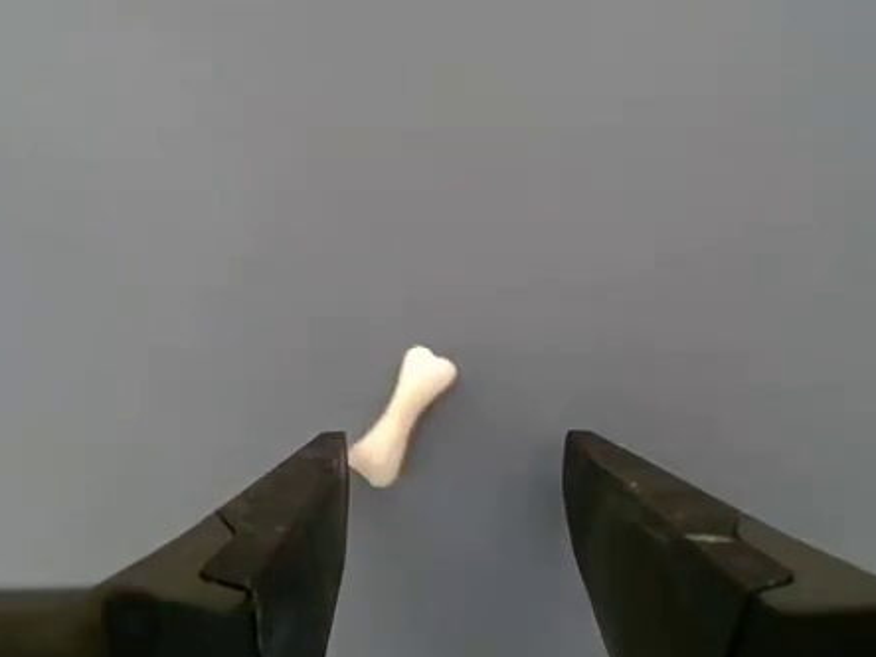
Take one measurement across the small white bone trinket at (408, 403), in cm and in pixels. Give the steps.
True size ≈ 2.6 cm
Opposite edges: (364, 478), (436, 357)
Size in the image = sqrt((436 - 364)^2 + (478 - 357)^2) = 141 px
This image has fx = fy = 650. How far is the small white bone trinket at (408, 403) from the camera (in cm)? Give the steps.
Distance = focal length * true size / size in the image = 650 * 2.6 / 141 = 12.0 cm
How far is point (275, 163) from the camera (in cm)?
12.8
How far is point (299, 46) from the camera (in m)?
0.130
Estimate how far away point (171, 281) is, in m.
0.128
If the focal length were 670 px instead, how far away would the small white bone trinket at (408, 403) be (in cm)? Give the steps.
Distance = focal length * true size / size in the image = 670 * 2.6 / 141 = 12.4 cm
